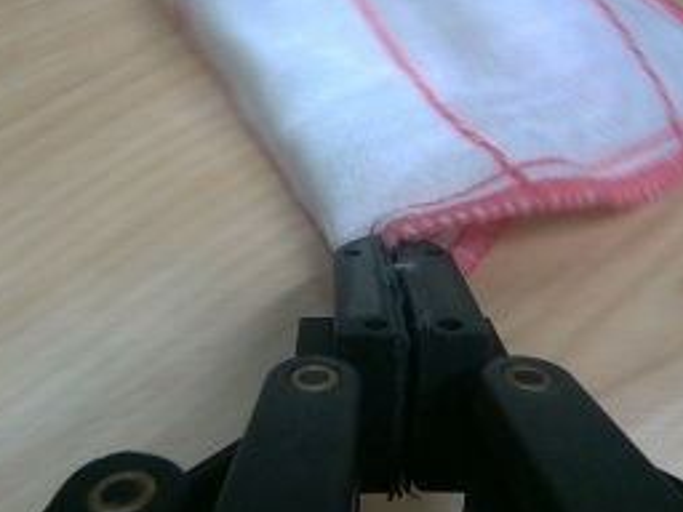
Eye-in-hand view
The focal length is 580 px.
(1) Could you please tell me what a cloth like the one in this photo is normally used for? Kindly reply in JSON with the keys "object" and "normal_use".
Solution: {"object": "cloth", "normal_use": "wiping, cleaning or drying things"}
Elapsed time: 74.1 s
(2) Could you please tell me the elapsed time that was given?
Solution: 74.1 s
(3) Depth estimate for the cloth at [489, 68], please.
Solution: 13 centimetres.
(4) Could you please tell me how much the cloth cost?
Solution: Sorry, the photo can't show its price.
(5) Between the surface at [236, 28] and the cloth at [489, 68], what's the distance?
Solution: 6 centimetres.
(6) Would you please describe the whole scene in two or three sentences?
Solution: A black gripper reaches in from the bottom of the view, with its two jaws close together at the corner of a white cloth with pinkish-red lines and edging. The cloth lies on a pale surface with a wood-grain look.
